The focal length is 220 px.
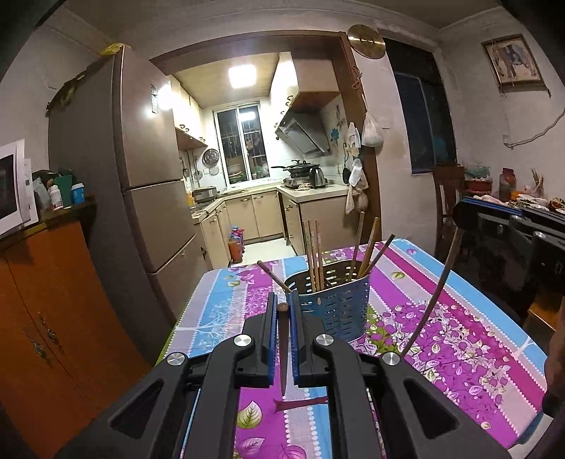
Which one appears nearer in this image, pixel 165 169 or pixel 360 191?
pixel 165 169

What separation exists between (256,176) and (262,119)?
38.80 inches

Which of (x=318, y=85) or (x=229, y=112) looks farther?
(x=229, y=112)

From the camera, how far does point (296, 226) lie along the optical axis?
199.7 cm

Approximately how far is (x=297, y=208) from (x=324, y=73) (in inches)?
48.30

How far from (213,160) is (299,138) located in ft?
4.91

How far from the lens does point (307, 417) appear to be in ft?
0.77

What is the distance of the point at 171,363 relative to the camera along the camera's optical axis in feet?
0.21

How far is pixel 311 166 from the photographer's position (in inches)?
82.95

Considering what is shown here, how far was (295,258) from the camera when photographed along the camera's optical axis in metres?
0.76

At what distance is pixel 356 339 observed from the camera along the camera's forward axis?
0.36 metres

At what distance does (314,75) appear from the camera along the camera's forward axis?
55.29 inches

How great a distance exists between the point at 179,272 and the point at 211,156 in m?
2.75

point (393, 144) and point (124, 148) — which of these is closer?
point (124, 148)

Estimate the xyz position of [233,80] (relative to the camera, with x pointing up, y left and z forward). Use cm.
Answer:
(204.4, 62.0, 216.9)

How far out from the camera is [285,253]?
8.876 feet

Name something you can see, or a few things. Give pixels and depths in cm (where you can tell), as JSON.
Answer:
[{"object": "wooden chair", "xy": [446, 207], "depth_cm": 154.9}, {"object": "tall fridge", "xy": [141, 177], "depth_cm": 73.2}, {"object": "cluttered side table", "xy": [529, 202]}, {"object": "dark brown chopstick", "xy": [283, 353]}, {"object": "blue perforated utensil holder", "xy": [338, 311], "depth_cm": 33.1}, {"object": "orange cabinet", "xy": [53, 317]}]

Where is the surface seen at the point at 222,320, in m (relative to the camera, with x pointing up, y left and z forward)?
(-0.194, 0.145, 0.493)
